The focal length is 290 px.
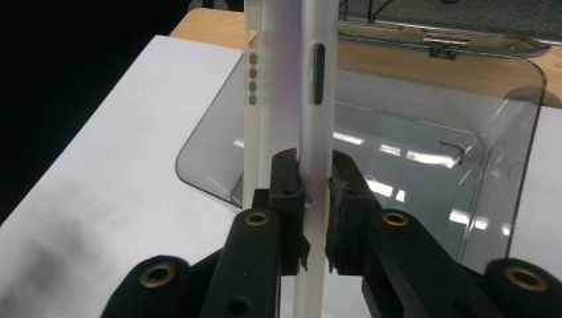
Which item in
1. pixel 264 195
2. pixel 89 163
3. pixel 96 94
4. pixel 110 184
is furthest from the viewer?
pixel 96 94

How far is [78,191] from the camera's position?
15.54 inches

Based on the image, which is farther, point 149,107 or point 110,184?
point 149,107

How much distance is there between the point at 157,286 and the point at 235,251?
0.016m

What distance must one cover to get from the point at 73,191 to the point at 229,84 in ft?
0.981

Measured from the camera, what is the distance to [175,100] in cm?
42.0

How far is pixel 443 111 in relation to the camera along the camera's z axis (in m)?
0.295

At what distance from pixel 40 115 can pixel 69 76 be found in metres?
0.100

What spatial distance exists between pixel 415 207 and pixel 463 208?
0.038m

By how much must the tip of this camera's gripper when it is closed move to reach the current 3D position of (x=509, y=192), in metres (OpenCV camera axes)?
(0.128, 0.014, 0.058)

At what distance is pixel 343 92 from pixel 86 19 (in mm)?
574

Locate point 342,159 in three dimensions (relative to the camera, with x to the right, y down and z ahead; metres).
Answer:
(0.022, 0.000, 0.104)

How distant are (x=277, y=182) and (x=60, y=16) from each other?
68.6 centimetres

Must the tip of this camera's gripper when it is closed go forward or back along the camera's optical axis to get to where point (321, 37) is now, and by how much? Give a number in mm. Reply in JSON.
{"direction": "back", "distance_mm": 34}

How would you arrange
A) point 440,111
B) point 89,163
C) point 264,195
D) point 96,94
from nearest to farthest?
point 264,195
point 440,111
point 89,163
point 96,94

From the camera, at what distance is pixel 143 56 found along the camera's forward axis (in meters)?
0.492

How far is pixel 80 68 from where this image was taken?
591mm

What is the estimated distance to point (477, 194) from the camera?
25.2cm

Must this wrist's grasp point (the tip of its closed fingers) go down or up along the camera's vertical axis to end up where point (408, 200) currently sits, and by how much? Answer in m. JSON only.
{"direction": "down", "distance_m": 0.033}

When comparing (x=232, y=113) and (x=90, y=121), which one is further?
(x=90, y=121)

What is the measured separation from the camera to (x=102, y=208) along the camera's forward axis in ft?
1.210

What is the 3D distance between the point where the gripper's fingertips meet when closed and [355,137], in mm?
213

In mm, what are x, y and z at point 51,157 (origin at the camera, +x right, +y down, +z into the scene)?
(-428, -3, 533)

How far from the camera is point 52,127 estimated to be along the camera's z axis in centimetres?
54.8

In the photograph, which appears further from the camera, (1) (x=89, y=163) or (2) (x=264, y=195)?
(1) (x=89, y=163)

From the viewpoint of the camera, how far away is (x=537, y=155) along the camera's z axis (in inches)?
9.94

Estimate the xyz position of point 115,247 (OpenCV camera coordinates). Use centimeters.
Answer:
(-19.4, 10.5, 33.7)
